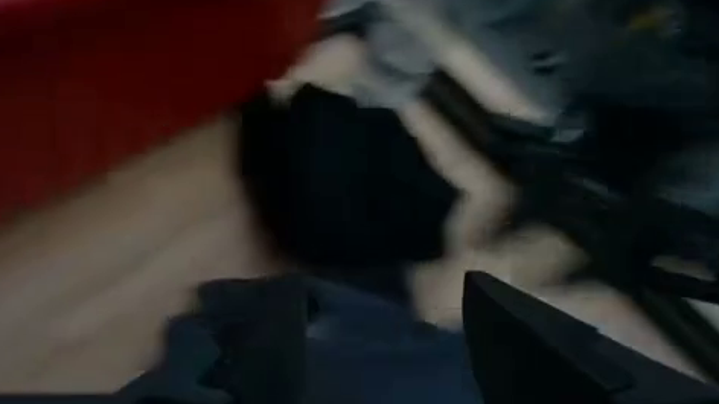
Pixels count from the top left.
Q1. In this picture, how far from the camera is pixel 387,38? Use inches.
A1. It's 22.7 inches away.

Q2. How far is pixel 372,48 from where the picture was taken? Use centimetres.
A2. The camera is 59.5 centimetres from pixel 372,48.

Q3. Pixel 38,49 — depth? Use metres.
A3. Close to 0.254 metres.

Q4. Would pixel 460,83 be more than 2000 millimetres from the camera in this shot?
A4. No

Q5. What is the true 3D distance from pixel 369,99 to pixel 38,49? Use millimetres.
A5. roughly 411 millimetres

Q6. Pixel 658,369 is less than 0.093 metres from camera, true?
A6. Yes

